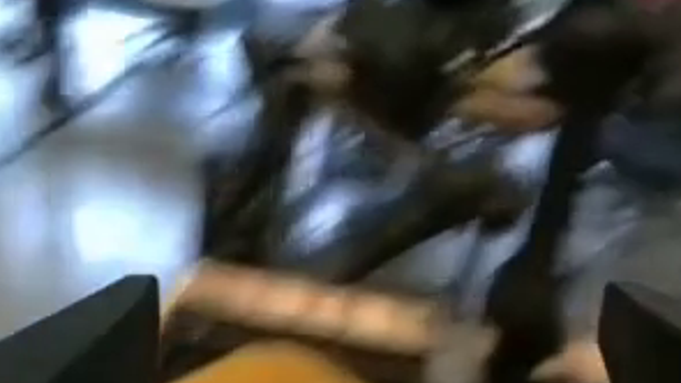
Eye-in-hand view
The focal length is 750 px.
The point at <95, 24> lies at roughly 165 inches from the camera.
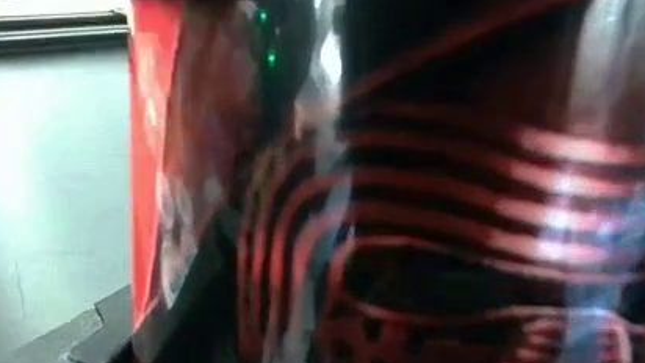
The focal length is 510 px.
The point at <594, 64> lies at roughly 2 inches from the camera.
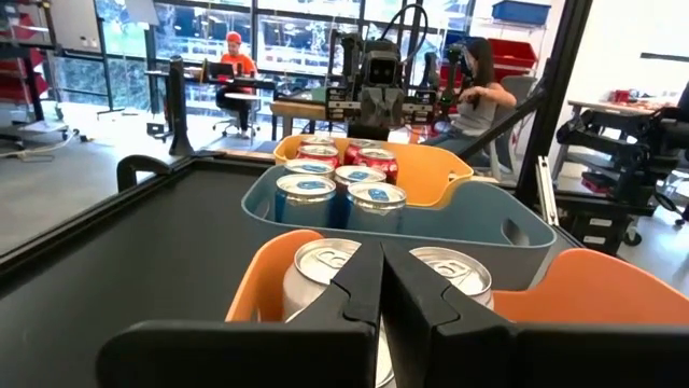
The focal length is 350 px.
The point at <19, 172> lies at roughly 90 inches from the camera.
